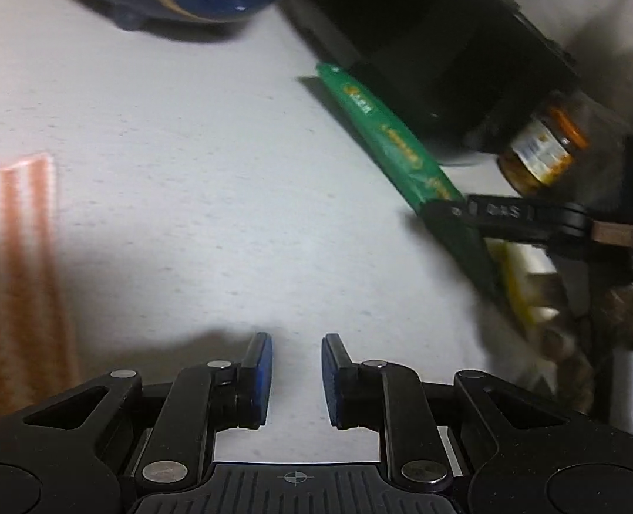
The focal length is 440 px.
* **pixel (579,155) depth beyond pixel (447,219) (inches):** 5.9
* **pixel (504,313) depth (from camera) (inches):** 13.6
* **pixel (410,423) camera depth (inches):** 3.0
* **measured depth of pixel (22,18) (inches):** 9.0
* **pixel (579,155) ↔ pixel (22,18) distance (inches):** 23.9
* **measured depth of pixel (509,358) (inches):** 12.5
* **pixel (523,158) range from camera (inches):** 20.0
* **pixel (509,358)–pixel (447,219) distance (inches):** 4.8
